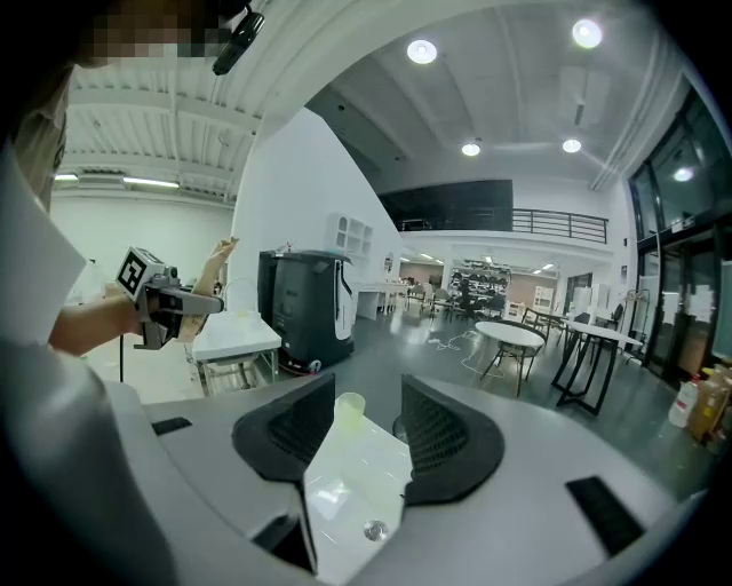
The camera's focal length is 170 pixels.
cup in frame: Yes
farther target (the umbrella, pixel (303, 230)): No umbrella visible
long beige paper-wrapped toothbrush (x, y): Not in this picture
